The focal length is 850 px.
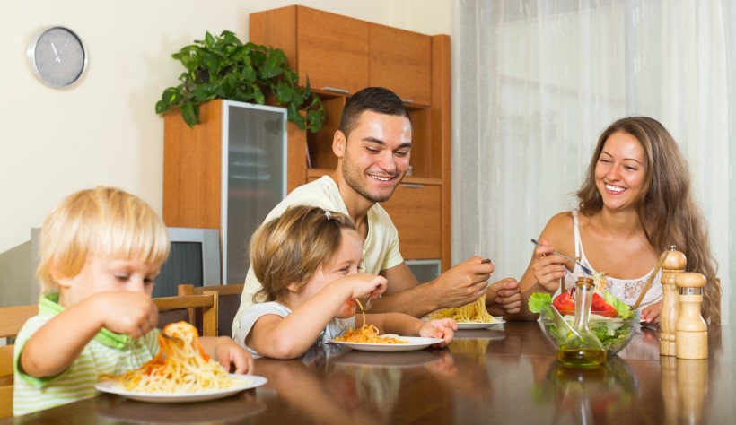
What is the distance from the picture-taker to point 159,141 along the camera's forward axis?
435 centimetres

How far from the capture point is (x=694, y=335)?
1635mm

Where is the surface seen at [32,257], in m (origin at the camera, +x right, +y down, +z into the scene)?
(-1.37, 0.19, 3.49)

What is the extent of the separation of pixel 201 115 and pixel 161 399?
129 inches

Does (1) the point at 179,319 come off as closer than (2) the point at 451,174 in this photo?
Yes

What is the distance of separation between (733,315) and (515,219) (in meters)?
1.42

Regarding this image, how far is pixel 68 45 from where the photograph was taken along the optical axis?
3895 mm

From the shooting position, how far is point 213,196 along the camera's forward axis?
4.20 metres

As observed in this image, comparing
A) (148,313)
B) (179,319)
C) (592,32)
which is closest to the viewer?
(148,313)

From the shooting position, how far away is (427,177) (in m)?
5.41

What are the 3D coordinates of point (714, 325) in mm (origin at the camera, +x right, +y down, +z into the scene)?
(998, 325, 2463)

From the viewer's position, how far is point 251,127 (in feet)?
14.2

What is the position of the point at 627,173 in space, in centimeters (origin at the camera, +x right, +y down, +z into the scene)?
(85, -13, 280)

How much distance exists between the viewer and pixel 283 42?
4.64 metres

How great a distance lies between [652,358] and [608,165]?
129 centimetres

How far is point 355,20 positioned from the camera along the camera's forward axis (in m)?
4.94

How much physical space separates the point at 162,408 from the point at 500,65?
4659mm

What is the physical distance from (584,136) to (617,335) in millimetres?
3628

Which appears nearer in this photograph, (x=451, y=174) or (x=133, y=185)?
(x=133, y=185)

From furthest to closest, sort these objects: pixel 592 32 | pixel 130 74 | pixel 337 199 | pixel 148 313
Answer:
pixel 592 32 > pixel 130 74 > pixel 337 199 > pixel 148 313

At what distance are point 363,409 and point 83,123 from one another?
3238 mm

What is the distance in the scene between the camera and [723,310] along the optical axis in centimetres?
449

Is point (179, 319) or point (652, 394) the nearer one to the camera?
point (652, 394)
